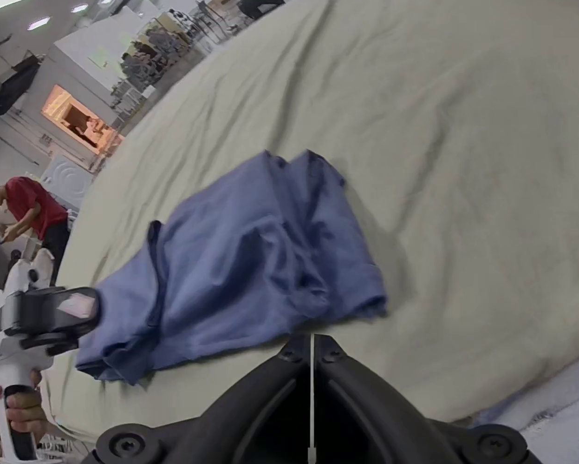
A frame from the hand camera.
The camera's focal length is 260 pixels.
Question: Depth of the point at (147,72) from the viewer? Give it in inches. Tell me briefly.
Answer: From the viewpoint of this photo, the point at (147,72) is 202 inches away.

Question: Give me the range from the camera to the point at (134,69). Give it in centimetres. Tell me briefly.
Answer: The range from the camera to the point at (134,69) is 493 centimetres.

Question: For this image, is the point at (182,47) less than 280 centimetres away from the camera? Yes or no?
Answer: no

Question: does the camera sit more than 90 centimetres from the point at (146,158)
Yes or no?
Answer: no

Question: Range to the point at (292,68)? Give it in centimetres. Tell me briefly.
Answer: Seen from the camera, the point at (292,68) lies at a depth of 36 centimetres.

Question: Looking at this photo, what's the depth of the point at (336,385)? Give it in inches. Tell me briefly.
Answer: The camera is separated from the point at (336,385) by 3 inches.

